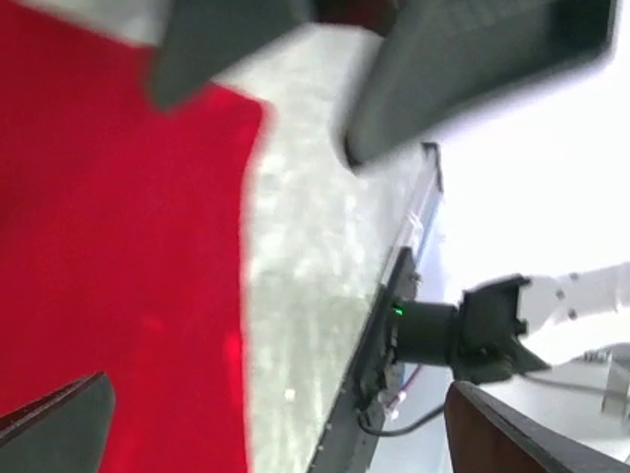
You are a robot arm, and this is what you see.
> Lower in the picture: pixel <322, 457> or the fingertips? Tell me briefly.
Pixel <322, 457> is lower in the picture.
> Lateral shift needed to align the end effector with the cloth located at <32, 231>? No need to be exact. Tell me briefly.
Approximately 3 inches to the left.
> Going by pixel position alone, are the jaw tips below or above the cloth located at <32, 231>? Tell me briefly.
The jaw tips appear below the cloth located at <32, 231> in the photo.
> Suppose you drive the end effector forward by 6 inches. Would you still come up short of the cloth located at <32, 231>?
nope
